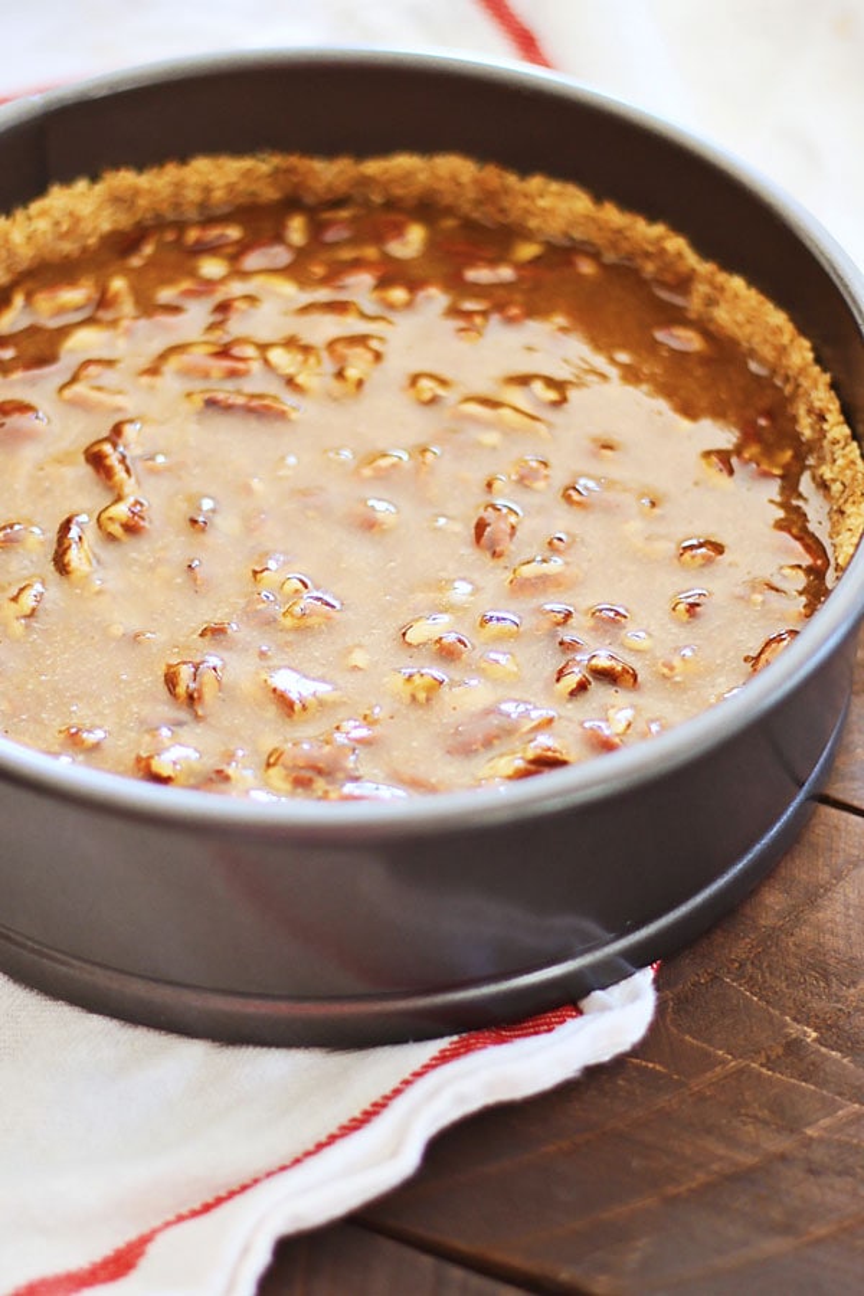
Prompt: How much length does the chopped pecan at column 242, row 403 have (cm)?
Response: Around 2.5 cm, longest side.

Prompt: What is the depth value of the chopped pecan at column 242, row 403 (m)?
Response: That's 0.570 m.

